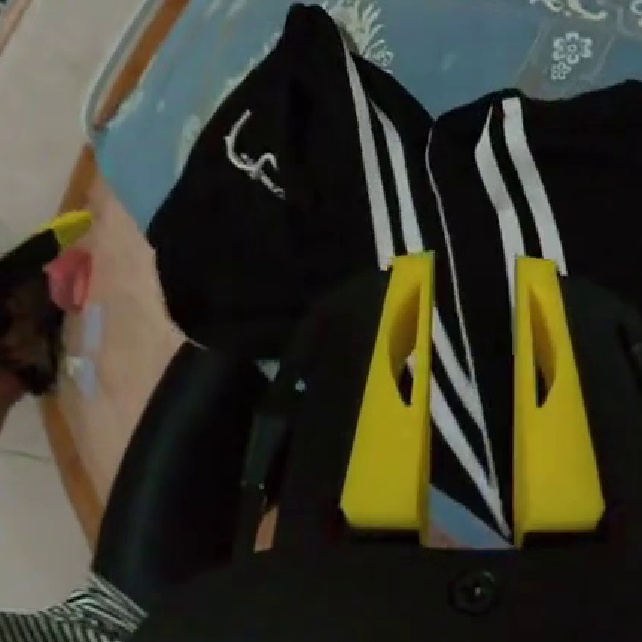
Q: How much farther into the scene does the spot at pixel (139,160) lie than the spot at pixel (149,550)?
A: about 39.0 centimeters
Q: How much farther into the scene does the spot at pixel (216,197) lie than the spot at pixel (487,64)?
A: about 21.1 centimeters
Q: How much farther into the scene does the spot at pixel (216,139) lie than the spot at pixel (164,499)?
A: about 10.8 centimeters
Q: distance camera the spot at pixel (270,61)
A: about 53.8 centimeters
